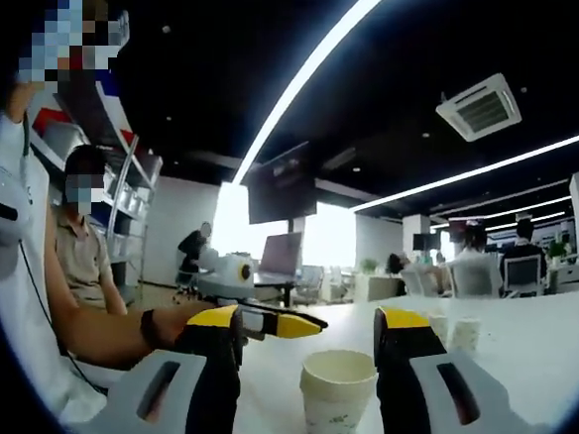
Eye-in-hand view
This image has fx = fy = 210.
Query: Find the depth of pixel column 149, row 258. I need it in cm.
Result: The depth is 392.7 cm.
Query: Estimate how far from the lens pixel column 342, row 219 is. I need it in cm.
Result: Somewhere near 599.6 cm.
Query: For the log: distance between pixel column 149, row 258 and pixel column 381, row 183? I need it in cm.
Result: My estimate is 579.0 cm.
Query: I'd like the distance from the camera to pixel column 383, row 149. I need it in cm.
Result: It's roughly 341.4 cm from the lens.
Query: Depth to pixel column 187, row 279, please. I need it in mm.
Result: Approximately 3349 mm.
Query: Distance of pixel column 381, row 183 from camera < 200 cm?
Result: no
